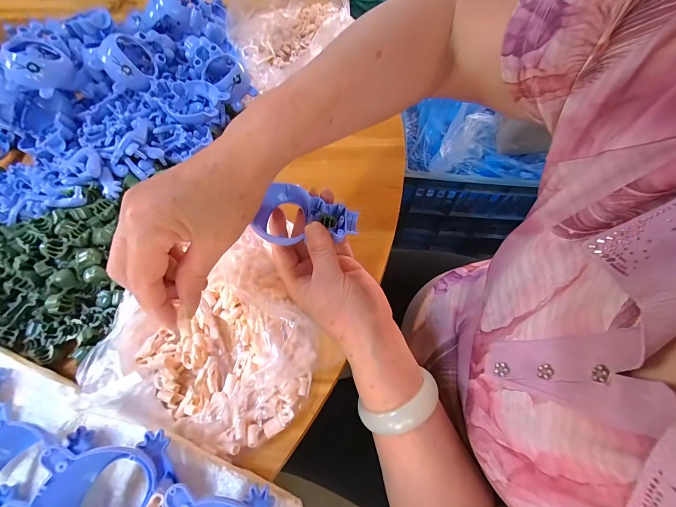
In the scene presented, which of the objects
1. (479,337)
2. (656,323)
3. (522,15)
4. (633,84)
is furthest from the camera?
(479,337)

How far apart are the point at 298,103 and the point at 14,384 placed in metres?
0.302

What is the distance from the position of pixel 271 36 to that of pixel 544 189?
17.88 inches

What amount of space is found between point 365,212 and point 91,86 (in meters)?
0.372

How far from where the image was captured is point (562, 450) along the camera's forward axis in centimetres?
17.3

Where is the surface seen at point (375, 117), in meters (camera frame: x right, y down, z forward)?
(0.032, -0.117, 0.258)

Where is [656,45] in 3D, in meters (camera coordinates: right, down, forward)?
(0.170, -0.111, 0.159)

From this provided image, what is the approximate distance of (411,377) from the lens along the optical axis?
242 mm

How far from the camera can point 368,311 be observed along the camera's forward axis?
23.1cm

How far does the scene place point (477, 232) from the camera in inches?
39.98

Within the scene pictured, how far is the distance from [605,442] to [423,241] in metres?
0.995

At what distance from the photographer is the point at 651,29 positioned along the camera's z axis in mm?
160

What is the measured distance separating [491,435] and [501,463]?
17 mm

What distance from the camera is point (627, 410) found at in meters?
0.160

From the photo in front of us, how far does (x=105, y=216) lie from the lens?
29.9 centimetres

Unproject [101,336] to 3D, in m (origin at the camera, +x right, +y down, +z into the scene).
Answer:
(-0.212, 0.074, 0.268)

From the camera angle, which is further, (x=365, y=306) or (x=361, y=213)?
(x=361, y=213)

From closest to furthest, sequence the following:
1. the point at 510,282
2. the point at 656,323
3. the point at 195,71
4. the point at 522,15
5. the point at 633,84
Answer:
the point at 656,323
the point at 633,84
the point at 522,15
the point at 510,282
the point at 195,71

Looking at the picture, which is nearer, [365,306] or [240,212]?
[240,212]

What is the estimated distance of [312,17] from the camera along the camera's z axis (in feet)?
1.576

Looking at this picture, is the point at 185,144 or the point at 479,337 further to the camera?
the point at 185,144

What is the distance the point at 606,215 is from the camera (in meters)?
0.190

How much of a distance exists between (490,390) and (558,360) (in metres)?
0.055
